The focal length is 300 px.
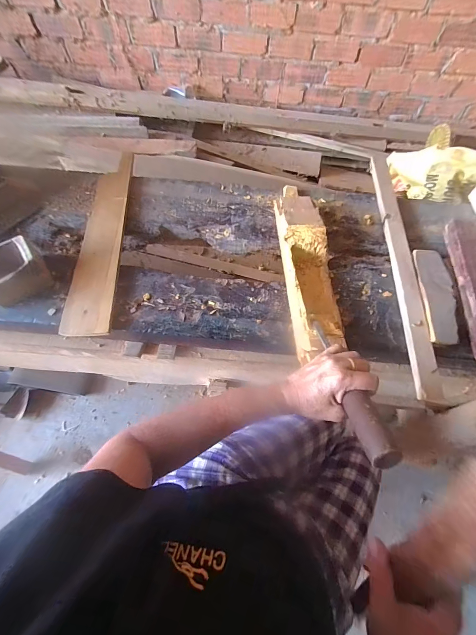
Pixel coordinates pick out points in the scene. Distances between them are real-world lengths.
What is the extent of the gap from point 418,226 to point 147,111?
3.878ft

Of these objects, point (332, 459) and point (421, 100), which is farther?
point (421, 100)

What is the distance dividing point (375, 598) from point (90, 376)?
3.709 ft

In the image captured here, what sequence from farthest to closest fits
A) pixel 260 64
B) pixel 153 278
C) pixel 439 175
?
pixel 260 64 > pixel 439 175 > pixel 153 278

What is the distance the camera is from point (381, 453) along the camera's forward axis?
0.974 feet

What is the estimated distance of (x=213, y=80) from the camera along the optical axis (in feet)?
4.405

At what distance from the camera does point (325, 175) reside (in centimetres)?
138.7

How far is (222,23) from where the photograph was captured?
46.07 inches

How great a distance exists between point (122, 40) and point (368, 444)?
1.690 metres

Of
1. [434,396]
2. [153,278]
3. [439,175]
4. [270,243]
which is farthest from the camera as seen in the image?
[439,175]

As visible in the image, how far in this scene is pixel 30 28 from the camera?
121.3 centimetres

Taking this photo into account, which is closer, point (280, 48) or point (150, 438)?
point (150, 438)

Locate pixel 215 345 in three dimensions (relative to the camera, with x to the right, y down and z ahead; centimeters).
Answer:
(-4.1, 5.3, 55.3)

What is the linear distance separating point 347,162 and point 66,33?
1.300 metres

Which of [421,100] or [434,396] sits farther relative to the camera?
[421,100]

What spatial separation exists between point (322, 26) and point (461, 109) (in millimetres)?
755

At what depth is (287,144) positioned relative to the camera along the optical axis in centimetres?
138.7

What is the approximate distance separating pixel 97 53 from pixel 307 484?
1756 mm

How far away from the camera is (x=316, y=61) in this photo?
50.09 inches

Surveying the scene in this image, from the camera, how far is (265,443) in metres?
0.528

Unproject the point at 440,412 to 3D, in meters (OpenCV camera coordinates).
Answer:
(0.523, 0.245, 0.772)

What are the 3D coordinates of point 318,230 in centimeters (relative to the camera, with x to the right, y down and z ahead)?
(16.4, -17.7, 60.8)

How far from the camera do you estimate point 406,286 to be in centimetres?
58.3
